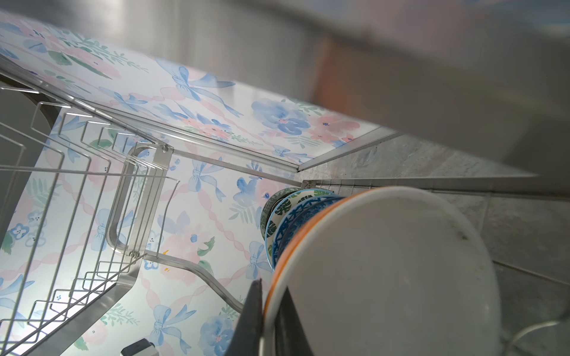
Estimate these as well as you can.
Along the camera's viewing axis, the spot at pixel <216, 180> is 83 cm out.
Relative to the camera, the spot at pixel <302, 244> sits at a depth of 7 cm.
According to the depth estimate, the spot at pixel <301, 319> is 10 cm from the camera.
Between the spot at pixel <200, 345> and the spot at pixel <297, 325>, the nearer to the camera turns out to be the spot at pixel <297, 325>.
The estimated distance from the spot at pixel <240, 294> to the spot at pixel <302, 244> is 85 cm.
